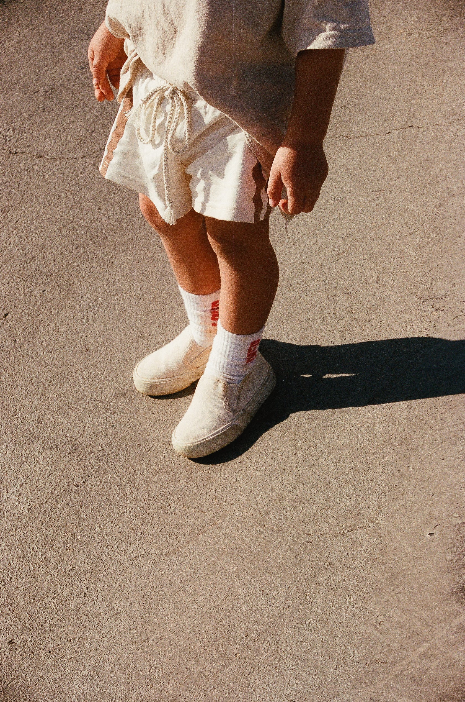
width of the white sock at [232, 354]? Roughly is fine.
6 centimetres

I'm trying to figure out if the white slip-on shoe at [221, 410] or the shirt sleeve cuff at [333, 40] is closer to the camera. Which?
the shirt sleeve cuff

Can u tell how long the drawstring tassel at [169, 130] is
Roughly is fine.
16 centimetres

